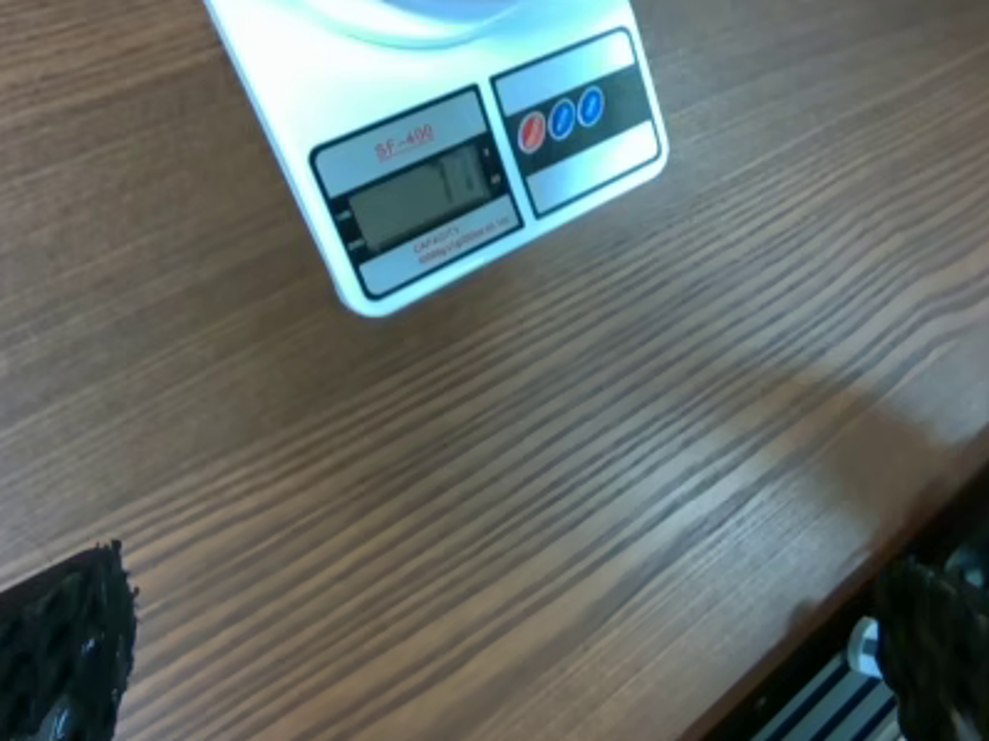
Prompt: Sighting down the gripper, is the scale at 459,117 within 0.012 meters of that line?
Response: Nope

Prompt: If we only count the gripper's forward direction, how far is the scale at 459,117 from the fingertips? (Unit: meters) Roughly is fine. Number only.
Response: 0.21

